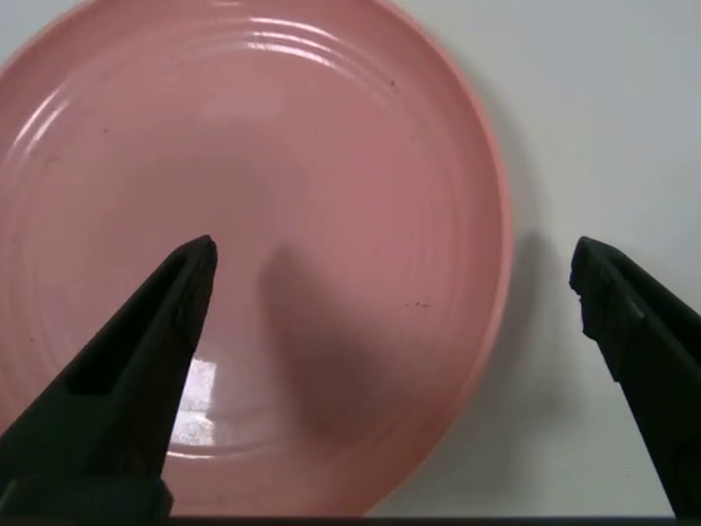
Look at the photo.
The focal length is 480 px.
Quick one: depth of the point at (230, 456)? Around 135mm.
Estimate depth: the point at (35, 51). Around 151mm.
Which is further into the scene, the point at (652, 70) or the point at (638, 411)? The point at (652, 70).
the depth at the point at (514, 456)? Around 124mm.
